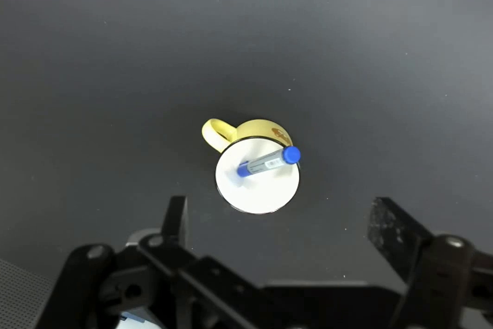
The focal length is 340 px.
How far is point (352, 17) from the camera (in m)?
0.375
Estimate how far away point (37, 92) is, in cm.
47.1
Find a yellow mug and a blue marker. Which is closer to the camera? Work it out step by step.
Yellow mug: pixel (213, 129), depth ≈ 41.5 cm
Blue marker: pixel (286, 157), depth ≈ 33.0 cm
Compare the depths: 33.0 < 41.5
Answer: blue marker
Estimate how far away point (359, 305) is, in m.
0.088
